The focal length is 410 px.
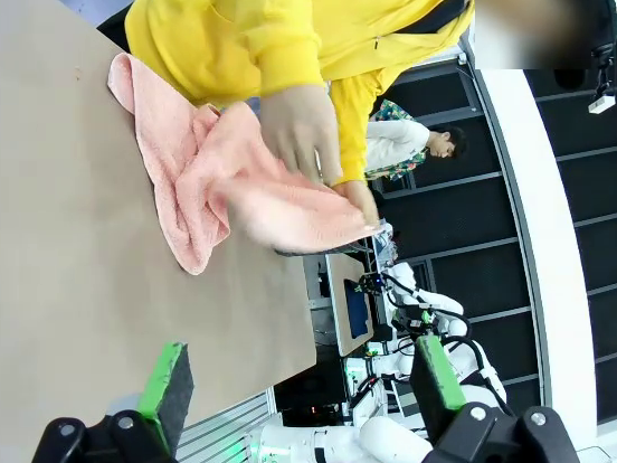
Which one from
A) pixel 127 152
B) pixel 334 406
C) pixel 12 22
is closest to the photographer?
pixel 12 22

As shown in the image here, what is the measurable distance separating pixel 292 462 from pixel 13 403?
0.85 metres

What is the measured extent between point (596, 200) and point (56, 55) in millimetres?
4334

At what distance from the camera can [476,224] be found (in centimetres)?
385.9

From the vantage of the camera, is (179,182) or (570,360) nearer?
(179,182)

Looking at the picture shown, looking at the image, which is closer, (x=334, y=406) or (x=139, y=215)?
(x=139, y=215)

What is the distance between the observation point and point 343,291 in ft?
7.32

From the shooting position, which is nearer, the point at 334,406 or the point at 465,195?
the point at 334,406

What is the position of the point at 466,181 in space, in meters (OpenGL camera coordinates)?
(1.624, 0.513, -3.944)

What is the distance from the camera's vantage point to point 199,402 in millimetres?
598

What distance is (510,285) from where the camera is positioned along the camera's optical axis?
3.66 m

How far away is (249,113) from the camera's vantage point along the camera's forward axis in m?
0.76

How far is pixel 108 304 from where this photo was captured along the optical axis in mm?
464

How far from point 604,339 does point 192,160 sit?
162.18 inches

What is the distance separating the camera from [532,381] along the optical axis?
3.42m

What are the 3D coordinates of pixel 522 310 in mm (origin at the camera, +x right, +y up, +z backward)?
(2109, -769, -3573)

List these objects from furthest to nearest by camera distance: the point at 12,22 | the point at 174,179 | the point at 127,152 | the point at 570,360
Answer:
1. the point at 570,360
2. the point at 174,179
3. the point at 127,152
4. the point at 12,22

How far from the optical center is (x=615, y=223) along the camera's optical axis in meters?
3.25

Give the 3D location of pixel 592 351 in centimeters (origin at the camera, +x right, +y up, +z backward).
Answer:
(277.7, -115.8, -315.5)

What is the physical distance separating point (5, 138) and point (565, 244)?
4156 mm

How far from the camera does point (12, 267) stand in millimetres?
333

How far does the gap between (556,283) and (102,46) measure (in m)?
3.99

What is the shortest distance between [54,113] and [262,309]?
63.0 cm
